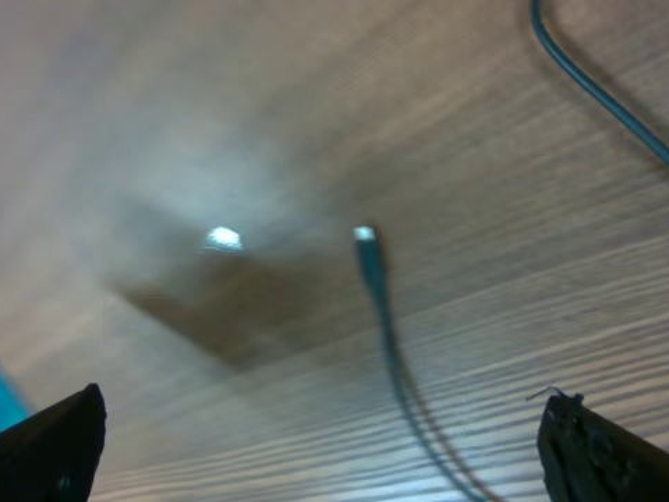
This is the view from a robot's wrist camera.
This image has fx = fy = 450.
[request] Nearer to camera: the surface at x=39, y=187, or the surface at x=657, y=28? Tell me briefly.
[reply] Closer: the surface at x=657, y=28
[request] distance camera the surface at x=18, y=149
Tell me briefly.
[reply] Roughly 38.6 cm.
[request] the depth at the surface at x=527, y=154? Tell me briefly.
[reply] About 20.1 cm.
